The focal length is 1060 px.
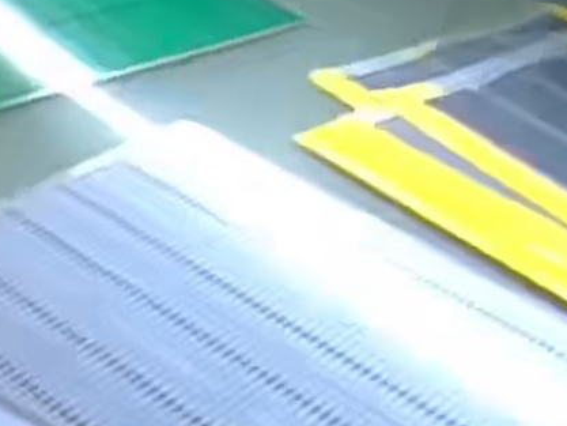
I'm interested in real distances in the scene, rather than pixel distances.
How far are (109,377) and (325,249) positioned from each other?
22.5cm

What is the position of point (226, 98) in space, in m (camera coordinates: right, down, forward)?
(-0.057, -0.118, 1.131)

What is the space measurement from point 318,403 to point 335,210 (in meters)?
0.26

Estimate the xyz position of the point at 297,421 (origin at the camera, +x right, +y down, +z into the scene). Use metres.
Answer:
(0.009, 0.133, 0.677)

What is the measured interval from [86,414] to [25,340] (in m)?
0.10

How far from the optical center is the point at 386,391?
2.285 ft

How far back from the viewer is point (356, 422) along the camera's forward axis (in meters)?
0.68

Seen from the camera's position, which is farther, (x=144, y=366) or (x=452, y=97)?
(x=452, y=97)

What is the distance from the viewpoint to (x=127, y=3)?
1.20 m

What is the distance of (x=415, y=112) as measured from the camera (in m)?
1.01

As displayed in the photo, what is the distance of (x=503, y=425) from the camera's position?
664 mm

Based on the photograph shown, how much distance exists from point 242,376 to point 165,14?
0.57m

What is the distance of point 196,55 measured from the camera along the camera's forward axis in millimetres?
1151

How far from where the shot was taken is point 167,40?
46.13 inches

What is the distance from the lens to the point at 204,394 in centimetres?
70.0

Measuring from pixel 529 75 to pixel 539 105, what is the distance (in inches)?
1.30

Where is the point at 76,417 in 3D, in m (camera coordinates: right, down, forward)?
(-0.128, 0.128, 0.679)

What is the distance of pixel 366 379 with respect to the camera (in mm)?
710

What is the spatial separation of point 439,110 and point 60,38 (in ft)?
1.53

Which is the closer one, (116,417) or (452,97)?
(116,417)
